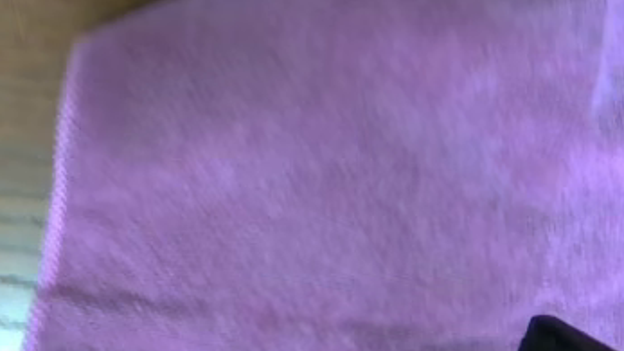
I want to know how far point (303, 213) is from the camera. (Unit: cm) Say it as you would aloud.
Answer: Twenty centimetres
Range to point (610, 139) (cm)? Say it as you would aloud.
Answer: Twenty-three centimetres
Straight-line distance, point (504, 11) to point (396, 202) (cm)? Say it as you would aloud.
Answer: Eight centimetres
